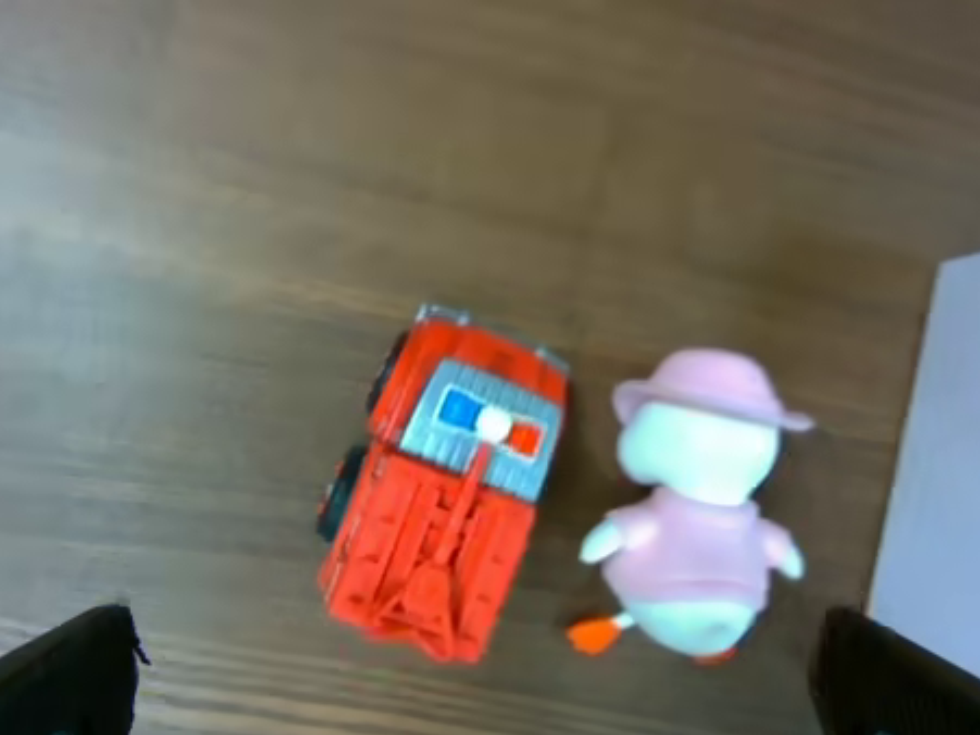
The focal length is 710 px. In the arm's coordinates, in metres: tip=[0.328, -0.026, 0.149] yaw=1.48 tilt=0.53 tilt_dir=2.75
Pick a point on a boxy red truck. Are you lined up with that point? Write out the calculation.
Boxy red truck: at (446, 516)
Going straight down, the gripper lands at: (413, 537)
Error right in the image ≈ 0.009 m
Error up in the image ≈ 0.006 m
Image right, in the arm's axes = (cos(yaw), sin(yaw)) = (cos(1.48), sin(1.48)) = (0.091, 0.996)
Image up, in the arm's axes = (-sin(yaw), cos(yaw)) = (-0.996, 0.091)
Move = error right × image right + error up × image up = 0.009 × (0.091, 0.996) + 0.006 × (-0.996, 0.091) = (-0.005, 0.010) m
Goal = tip + move = (0.328, -0.026) + (-0.005, 0.010) = (0.323, -0.016) m
Length of the move = √((-0.005)² + 0.010²) = 0.011 m
Lined up (within 0.02 m)? 0.011 < 0.02, so yes
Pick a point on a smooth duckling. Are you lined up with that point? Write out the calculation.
Smooth duckling: at (689, 522)
Going straight down, the gripper lands at: (413, 537)
Error right in the image ≈ 0.091 m
Error up in the image ≈ -0.001 m
Image right, in the arm's axes = (cos(yaw), sin(yaw)) = (cos(1.48), sin(1.48)) = (0.091, 0.996)
Image up, in the arm's axes = (-sin(yaw), cos(yaw)) = (-0.996, 0.091)
Move = error right × image right + error up × image up = 0.091 × (0.091, 0.996) + (-0.001) × (-0.996, 0.091) = (0.009, 0.091) m
Goal = tip + move = (0.328, -0.026) + (0.009, 0.091) = (0.337, 0.065) m
Length of the move = √(0.009² + 0.091²) = 0.091 m
Lined up (within 0.02 m)? 0.091 ≥ 0.02, so no
